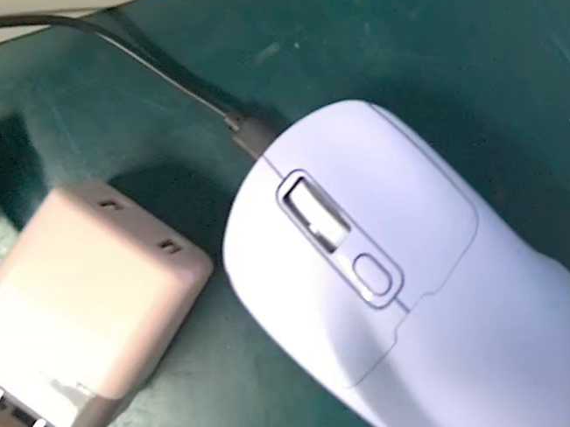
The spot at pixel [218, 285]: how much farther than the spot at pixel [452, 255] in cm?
5.2 centimetres
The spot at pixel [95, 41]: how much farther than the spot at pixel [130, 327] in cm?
2.5 centimetres
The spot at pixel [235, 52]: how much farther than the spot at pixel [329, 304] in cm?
4.3 centimetres
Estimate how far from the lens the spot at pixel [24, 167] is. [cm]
18.8 centimetres
